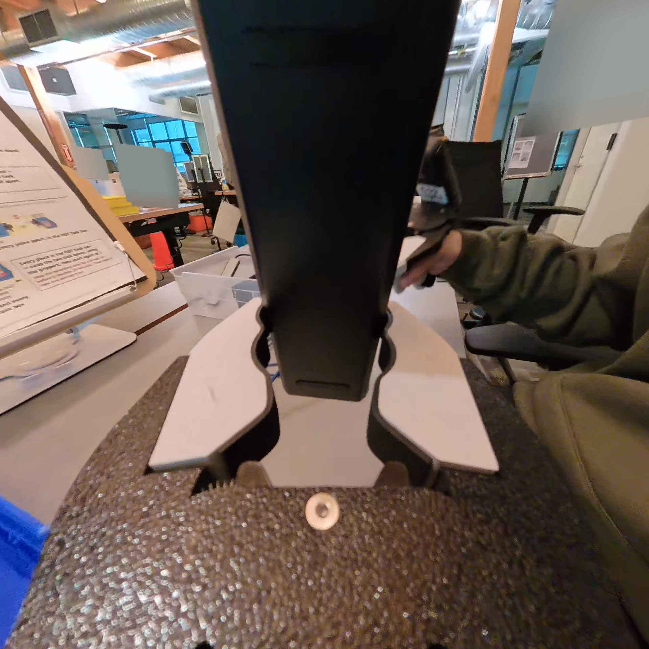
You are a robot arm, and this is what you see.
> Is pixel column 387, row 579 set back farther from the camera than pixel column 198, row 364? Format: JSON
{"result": false}
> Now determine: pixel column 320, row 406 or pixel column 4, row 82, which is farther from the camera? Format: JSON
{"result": "pixel column 4, row 82"}
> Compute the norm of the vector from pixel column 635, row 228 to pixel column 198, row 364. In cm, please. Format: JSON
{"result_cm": 46.1}
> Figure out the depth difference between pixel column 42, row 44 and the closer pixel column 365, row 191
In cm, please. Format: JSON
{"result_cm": 356.0}
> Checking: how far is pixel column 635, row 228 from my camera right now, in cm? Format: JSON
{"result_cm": 30.5}
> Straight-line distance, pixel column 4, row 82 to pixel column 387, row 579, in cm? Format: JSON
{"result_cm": 857.6}
